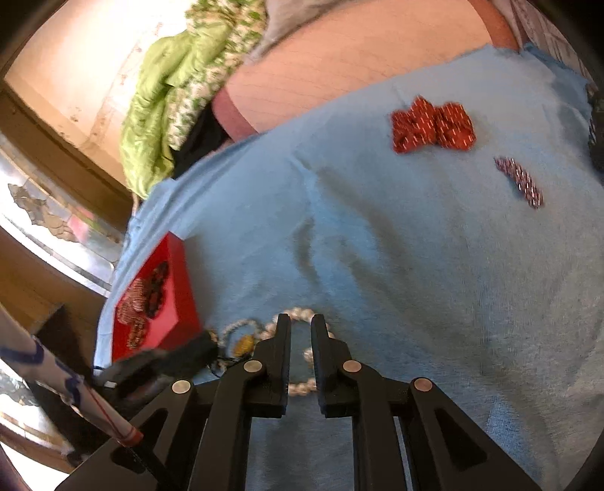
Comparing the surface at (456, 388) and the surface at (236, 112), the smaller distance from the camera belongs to the surface at (456, 388).
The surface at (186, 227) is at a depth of 43.4 centimetres.
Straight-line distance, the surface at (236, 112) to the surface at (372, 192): 46.1 centimetres.
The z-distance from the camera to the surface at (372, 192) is 20.3 centimetres.
